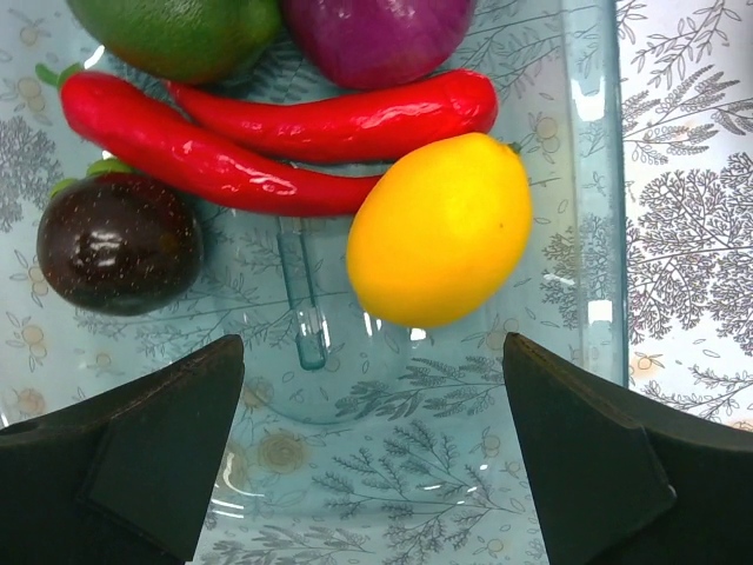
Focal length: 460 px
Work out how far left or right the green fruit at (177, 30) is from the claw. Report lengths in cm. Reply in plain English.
The left/right gap between the gripper fingers and the green fruit at (177, 30) measures 7.1 centimeters left.

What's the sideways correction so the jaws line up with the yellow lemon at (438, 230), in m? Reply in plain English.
Lining my fingers up with the yellow lemon at (438, 230) takes a sideways move of 0.023 meters right.

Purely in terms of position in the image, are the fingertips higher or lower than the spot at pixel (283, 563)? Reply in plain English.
The fingertips are higher in the image.

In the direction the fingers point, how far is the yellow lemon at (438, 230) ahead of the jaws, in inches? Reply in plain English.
The fingertips would come level with the yellow lemon at (438, 230) after a forward move of 1.6 inches.

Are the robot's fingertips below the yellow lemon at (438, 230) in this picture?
Yes.

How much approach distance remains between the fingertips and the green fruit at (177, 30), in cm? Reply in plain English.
Ignoring sideways offset, the green fruit at (177, 30) is ahead of the fingertips along the tool axis by 9.5 centimeters.

